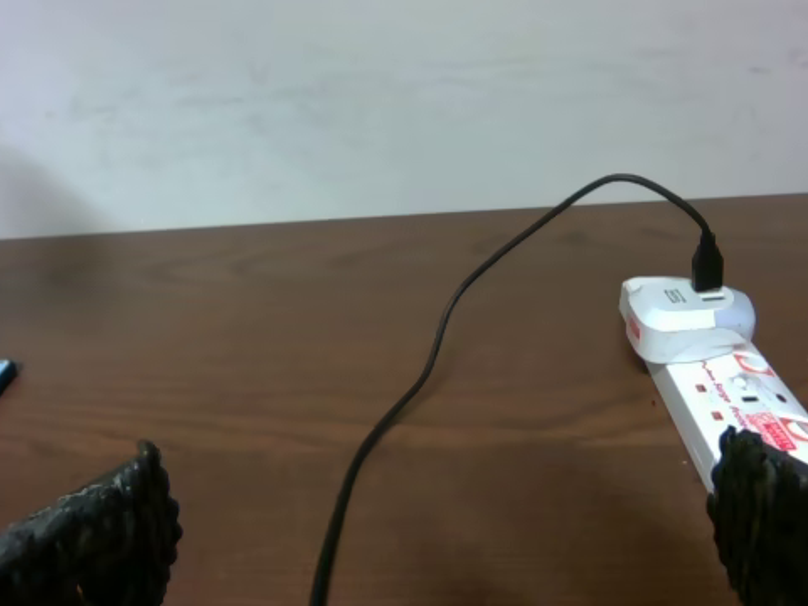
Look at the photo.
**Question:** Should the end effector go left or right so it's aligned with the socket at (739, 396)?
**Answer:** Right

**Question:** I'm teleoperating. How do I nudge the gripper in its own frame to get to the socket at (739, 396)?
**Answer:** 167 millimetres right, 99 millimetres down, 177 millimetres forward

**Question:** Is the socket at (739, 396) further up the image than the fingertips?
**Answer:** Yep

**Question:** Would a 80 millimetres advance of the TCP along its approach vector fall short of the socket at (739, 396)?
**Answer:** Yep

